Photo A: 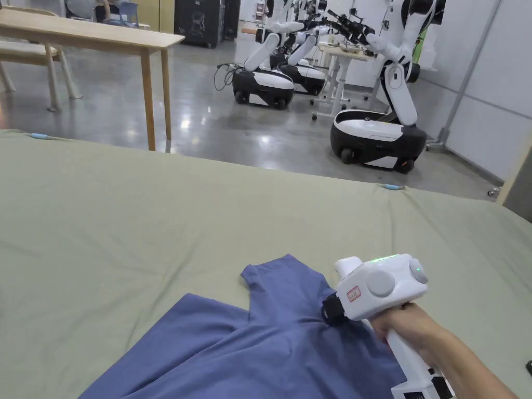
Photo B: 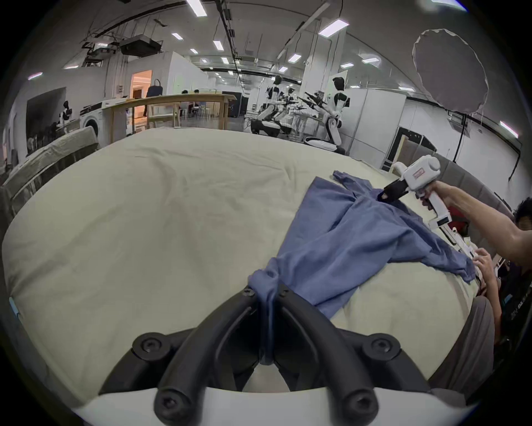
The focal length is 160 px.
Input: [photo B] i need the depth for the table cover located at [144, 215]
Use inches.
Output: 7.6
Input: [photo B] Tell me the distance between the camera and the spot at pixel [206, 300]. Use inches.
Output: 5.0
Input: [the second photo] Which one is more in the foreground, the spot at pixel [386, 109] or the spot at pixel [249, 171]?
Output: spot at pixel [249, 171]
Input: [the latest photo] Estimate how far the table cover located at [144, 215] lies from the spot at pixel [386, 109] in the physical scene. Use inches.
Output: 137.6
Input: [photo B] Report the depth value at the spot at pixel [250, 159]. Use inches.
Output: 18.0
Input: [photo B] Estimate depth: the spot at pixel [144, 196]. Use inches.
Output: 8.9
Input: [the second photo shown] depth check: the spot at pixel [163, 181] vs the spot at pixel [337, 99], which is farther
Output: spot at pixel [337, 99]
